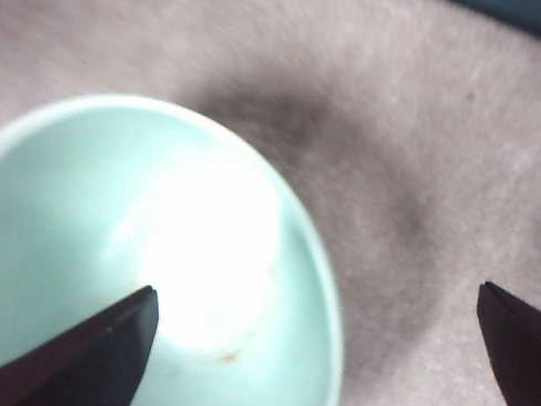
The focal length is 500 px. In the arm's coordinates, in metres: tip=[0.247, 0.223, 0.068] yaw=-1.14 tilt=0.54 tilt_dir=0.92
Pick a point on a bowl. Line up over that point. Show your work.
Bowl: pixel (100, 198)
Spot straight below the gripper: (358, 282)
Error right in the picture: about -0.080 m
Error up in the picture: about 0.027 m
Picture right, in the arm's axes = (cos(yaw), sin(yaw)) = (cos(-1.14), sin(-1.14)) = (0.418, -0.909)
Picture up, in the arm's axes = (-sin(yaw), cos(yaw)) = (0.909, 0.418)
Move = error right * picture right + error up * picture up = -0.080 * (0.418, -0.909) + 0.027 * (0.909, 0.418) = (-0.009, 0.084) m
Target = tip + move = (0.247, 0.223) + (-0.009, 0.084) = (0.238, 0.307) m
Distance to move = sqrt((-0.009)^2 + 0.084^2) = 0.084 m
Lined up before moving (within 0.02 m)? 0.084 >= 0.02, so no
